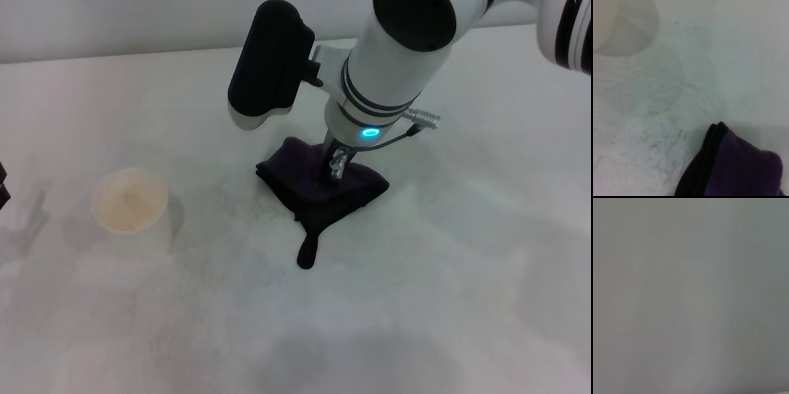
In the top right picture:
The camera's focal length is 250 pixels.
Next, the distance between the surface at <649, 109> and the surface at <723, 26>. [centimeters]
11.0 cm
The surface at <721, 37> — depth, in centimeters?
24.0 cm
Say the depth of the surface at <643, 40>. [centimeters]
21.3 cm
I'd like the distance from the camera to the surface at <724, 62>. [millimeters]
236 mm
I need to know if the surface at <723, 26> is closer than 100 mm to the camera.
No
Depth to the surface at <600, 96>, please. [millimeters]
192 mm
